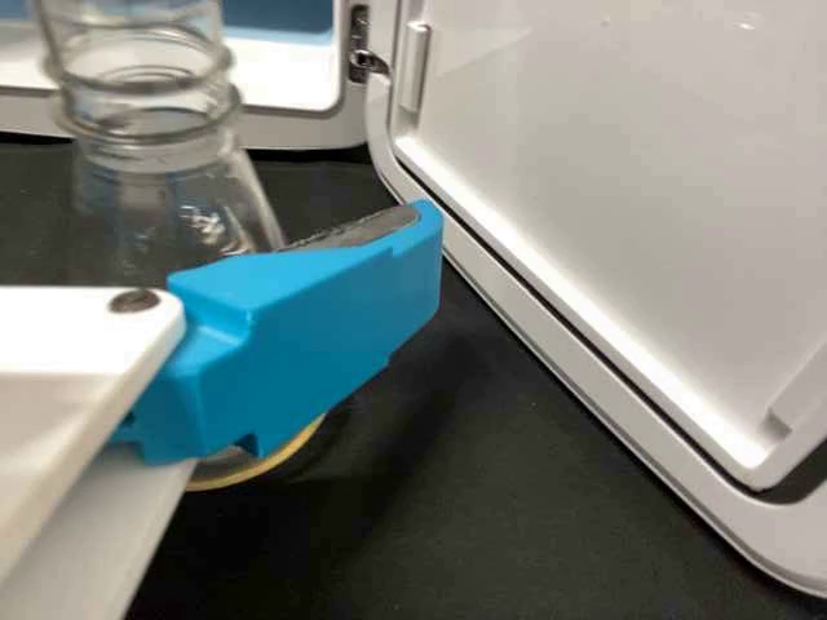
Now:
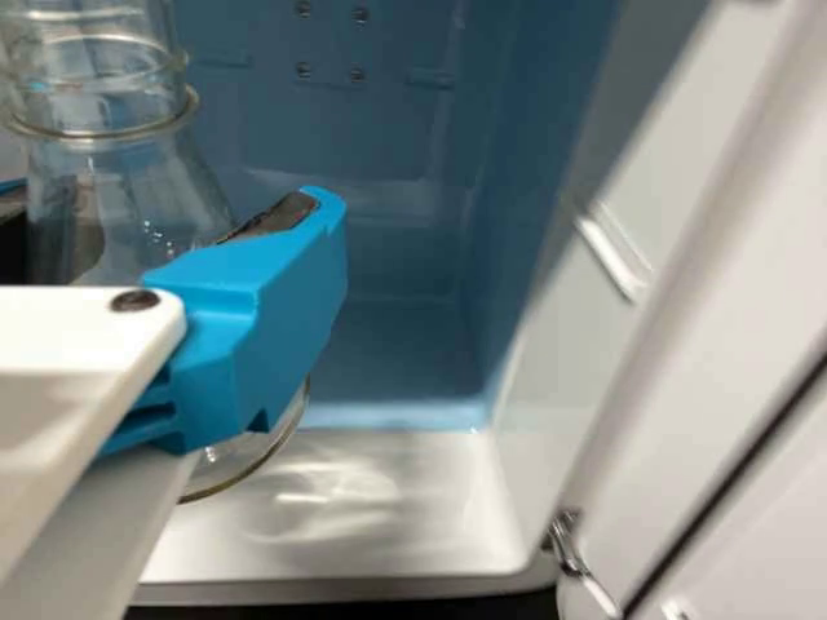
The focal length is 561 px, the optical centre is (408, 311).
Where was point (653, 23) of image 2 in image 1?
out of view
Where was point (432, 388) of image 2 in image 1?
[292, 24]
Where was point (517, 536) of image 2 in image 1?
[335, 81]
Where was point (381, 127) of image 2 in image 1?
out of view
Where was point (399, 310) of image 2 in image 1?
out of view
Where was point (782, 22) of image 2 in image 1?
out of view
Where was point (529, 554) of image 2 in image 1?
[338, 83]
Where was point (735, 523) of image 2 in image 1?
out of view
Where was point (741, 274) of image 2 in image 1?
out of view
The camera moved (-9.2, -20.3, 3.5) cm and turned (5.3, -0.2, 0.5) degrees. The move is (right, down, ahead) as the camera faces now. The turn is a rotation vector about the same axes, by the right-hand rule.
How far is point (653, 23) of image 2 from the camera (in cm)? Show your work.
In image 1: out of view, so can't triangulate
Estimated depth ≈ 17.5 cm
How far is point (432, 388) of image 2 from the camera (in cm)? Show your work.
In image 1: (292, 24)
Lens distortion: small
With the camera's turn undone = (292, 24) rotated by (-5.3, 0.2, -0.5) degrees = (297, 88)
Shift in y = 88 - 388 = -300 px
Pixels from centre = 88 - 311 = -223 px
Depth = (focal length · move down - pixels from centre · move ahead) / shift = (561 · (-20.3) - (-223) · 3.5) / (-300) = (-11388.3 - (-780.5)) / (-300) = -10607.8 / (-300) = 35.4 cm
